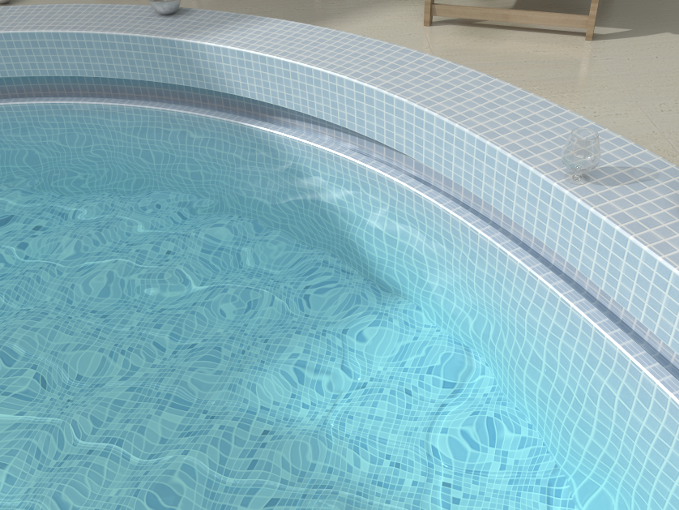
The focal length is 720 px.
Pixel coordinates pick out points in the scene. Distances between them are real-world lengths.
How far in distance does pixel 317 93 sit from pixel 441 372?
4.27 feet

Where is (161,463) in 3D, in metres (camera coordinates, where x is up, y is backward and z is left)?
(-0.49, -1.69, 0.42)

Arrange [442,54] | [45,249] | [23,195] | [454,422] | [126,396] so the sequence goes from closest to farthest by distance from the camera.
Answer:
1. [454,422]
2. [126,396]
3. [45,249]
4. [23,195]
5. [442,54]

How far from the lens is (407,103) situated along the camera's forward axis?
95.0 inches

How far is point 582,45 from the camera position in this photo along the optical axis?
2.93 meters

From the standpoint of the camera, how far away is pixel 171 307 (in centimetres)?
214

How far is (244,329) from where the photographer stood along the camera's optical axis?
2.05m

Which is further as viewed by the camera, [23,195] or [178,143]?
[178,143]

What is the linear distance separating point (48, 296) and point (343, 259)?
0.91 m

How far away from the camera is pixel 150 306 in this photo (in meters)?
2.15

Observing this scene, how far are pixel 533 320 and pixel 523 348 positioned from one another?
0.39 feet

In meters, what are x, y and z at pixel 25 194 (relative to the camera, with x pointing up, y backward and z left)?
(0.23, -2.70, 1.17)

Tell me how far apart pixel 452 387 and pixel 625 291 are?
504 mm

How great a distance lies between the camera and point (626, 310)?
1.99 m

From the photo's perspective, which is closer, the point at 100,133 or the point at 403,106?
the point at 403,106

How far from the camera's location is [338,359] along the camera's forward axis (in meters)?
1.93

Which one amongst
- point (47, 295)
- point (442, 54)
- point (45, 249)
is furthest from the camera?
point (442, 54)

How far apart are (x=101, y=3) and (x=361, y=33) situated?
1409 mm

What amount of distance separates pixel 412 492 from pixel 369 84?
4.80 ft

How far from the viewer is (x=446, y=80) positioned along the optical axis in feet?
8.26

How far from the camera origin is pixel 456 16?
3126mm

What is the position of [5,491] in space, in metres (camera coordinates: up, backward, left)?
(-0.54, -1.65, 0.76)

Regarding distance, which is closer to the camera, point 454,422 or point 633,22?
point 454,422
